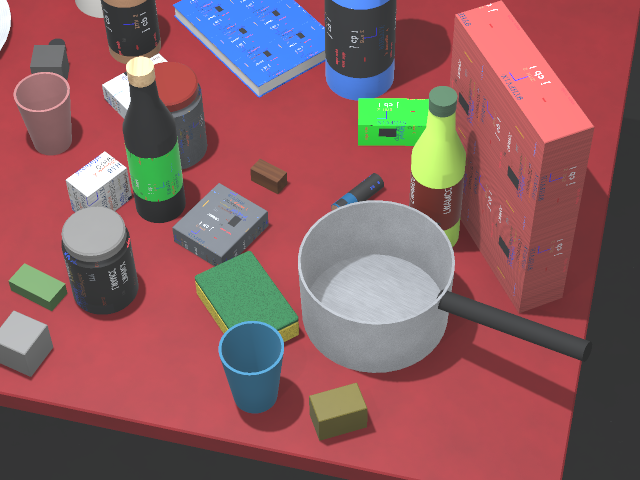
What's the straight distance from the block at pixel (x=24, y=343) over to the sponge at pixel (x=245, y=296)? -> 0.25 m
Checking: how far is the box at pixel (x=99, y=184) from my camera right now? -> 1.74 m
Distance of the block at pixel (x=24, y=343) from camera < 1 m? Write 1 for yes and 0 for no. -> 0
How long would a straight line from the box at pixel (x=99, y=184) to pixel (x=27, y=276) be? -> 0.14 m
From the camera's point of view, is the sponge at pixel (x=245, y=296) more than 0.8 m away? Write 1 for yes and 0 for no. -> 1
What distance is pixel (x=533, y=253) from the camera at? -> 1.60 m
